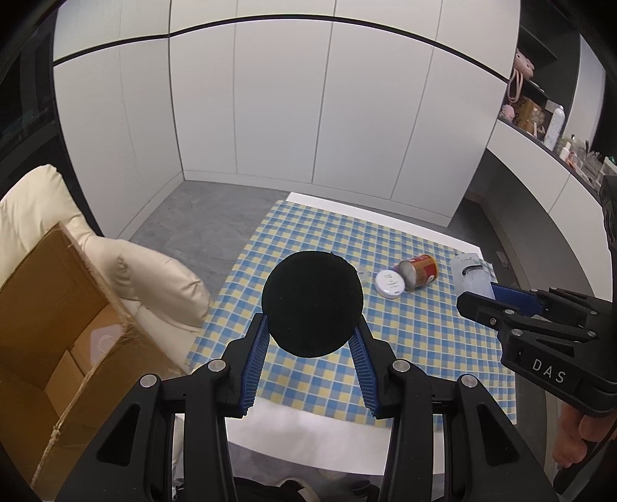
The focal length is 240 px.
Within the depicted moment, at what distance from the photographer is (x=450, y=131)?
3.000 feet

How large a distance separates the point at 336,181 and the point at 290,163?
0.278m

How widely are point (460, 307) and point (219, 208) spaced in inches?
51.77

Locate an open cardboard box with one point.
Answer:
(50, 324)

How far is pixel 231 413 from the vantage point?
64 millimetres

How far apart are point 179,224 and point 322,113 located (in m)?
0.954

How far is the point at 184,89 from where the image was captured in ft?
3.136

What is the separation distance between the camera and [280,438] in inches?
9.53

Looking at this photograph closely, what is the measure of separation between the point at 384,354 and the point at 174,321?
0.397 meters

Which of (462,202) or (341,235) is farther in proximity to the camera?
(462,202)

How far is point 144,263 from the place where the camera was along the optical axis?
316mm

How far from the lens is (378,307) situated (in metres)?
0.392

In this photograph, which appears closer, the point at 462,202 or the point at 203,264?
the point at 203,264

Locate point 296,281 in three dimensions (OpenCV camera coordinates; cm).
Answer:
(-0.5, 1.0, 11.8)

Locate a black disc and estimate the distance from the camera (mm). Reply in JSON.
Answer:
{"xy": [311, 303], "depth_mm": 116}

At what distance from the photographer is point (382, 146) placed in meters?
1.084

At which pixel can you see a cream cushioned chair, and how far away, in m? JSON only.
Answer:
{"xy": [154, 278], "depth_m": 0.319}

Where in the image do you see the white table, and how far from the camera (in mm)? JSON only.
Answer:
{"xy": [309, 436], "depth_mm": 246}

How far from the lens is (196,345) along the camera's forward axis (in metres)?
0.318

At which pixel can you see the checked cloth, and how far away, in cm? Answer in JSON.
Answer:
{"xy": [405, 328], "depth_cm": 36.6}

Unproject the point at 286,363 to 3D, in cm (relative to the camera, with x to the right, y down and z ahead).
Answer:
(-2.8, 14.6, 31.4)

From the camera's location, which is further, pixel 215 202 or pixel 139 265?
pixel 215 202
